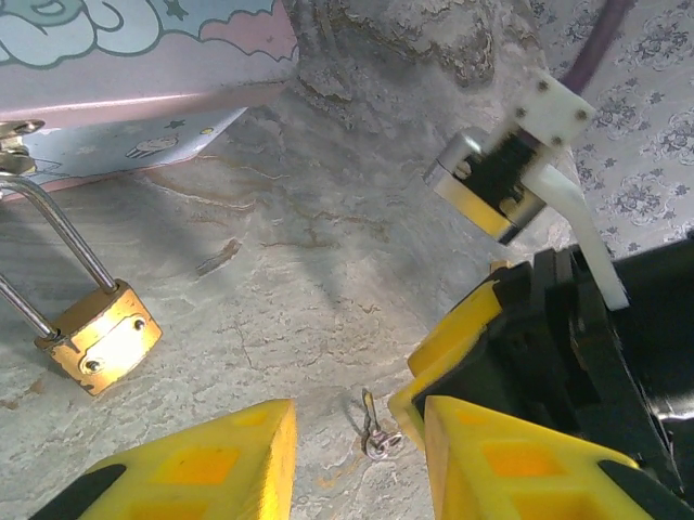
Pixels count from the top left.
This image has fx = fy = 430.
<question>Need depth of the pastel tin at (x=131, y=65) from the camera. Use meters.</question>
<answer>The camera is 0.094 m from the pastel tin at (x=131, y=65).</answer>
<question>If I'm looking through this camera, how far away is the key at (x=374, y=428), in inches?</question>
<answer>That's 9.0 in.</answer>
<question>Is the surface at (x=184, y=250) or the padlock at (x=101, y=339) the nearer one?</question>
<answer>Looks like the padlock at (x=101, y=339).</answer>
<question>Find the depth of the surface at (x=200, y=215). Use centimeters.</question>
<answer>Roughly 18.3 cm.</answer>
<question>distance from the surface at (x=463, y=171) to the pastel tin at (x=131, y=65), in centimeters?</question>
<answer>About 10.4 cm.</answer>
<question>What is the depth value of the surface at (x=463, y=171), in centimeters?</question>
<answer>Around 14.6 cm.</answer>
